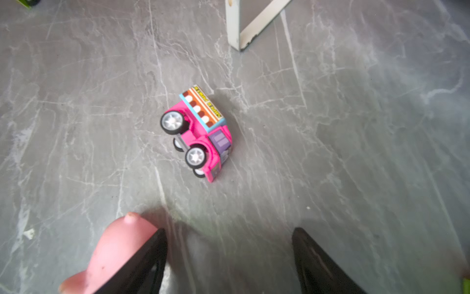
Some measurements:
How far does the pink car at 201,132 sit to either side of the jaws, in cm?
1.5 cm left

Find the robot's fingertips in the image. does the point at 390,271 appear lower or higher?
Lower

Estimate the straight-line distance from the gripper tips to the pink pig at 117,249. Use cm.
About 5.5 cm

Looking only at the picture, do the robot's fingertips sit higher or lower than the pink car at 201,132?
Lower

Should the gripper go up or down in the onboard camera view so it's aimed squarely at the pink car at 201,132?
Up

